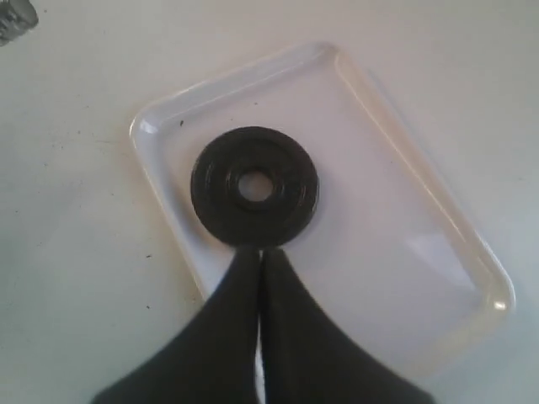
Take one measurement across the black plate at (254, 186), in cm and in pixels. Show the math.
Actual size ≈ 8.7 cm
Edges: (191, 187), (317, 187)
Apparent size = 317 - 191 = 126 px
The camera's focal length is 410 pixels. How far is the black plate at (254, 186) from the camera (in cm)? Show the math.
Depth = focal length * actual size / apparent size = 410 * 8.7 / 126 = 28.3 cm
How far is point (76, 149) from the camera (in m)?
0.313
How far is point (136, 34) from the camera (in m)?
0.357
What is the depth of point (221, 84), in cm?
32.9
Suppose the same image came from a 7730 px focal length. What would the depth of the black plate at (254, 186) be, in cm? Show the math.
Depth = focal length * actual size / apparent size = 7730 * 8.7 / 126 = 533.7 cm
